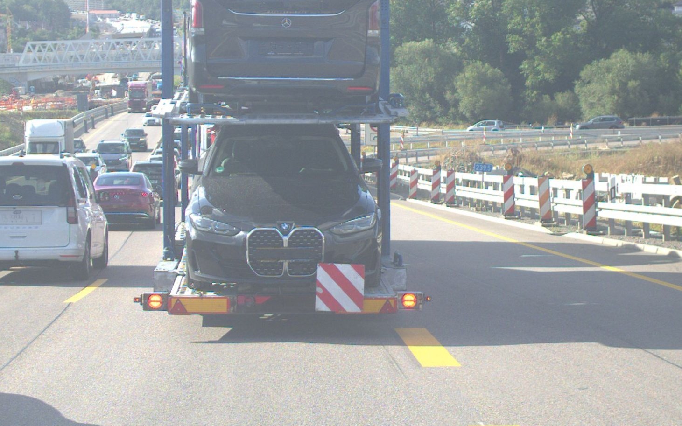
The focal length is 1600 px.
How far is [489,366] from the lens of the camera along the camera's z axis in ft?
41.2

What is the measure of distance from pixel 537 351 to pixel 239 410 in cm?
395

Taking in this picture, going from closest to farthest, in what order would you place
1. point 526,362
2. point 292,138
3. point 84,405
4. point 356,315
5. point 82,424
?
point 82,424
point 84,405
point 526,362
point 356,315
point 292,138

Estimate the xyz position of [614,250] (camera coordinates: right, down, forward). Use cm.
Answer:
(497, 68, 2922)

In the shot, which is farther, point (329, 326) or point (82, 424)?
point (329, 326)

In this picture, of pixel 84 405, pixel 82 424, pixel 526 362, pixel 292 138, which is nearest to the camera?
pixel 82 424

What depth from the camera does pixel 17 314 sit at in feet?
58.1

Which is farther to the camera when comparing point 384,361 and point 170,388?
point 384,361

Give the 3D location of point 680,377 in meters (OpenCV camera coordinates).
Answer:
(2.50, 1.20, 11.84)

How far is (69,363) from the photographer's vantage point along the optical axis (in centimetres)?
1322

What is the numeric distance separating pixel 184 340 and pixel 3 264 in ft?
29.2

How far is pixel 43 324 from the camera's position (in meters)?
16.4

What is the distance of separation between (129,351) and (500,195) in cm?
3367

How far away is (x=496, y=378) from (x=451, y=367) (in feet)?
2.41

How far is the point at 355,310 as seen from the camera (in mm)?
14152

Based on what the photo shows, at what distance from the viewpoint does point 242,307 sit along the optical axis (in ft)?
46.3

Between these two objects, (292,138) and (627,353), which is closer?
(627,353)

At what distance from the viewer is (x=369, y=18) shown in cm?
1478

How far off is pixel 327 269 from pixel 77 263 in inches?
358

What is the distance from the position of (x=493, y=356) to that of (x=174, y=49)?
5.99 metres

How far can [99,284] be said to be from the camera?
874 inches

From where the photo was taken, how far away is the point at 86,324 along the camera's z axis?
16374mm

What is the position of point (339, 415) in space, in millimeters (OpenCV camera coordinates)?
(-11, 1285, 10203)
